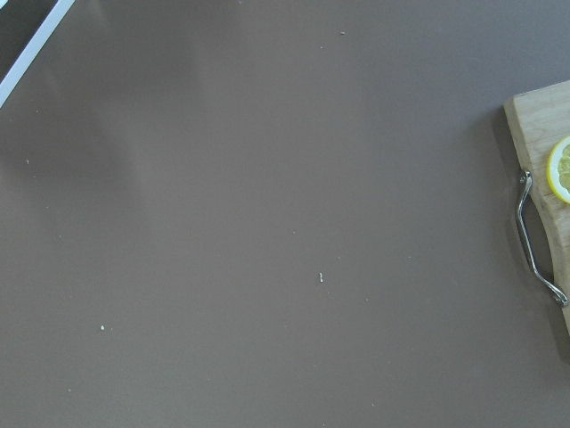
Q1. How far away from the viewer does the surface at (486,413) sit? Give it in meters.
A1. The depth is 0.345 m.

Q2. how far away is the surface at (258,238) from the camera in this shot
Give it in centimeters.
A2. 34.6 cm from the camera.

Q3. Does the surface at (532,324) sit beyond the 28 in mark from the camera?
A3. no

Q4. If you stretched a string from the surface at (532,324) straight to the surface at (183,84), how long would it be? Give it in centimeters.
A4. Roughly 35.6 cm.

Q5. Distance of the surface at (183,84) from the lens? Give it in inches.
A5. 13.7 in or so.

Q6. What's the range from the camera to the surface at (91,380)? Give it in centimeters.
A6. Approximately 34.2 cm.

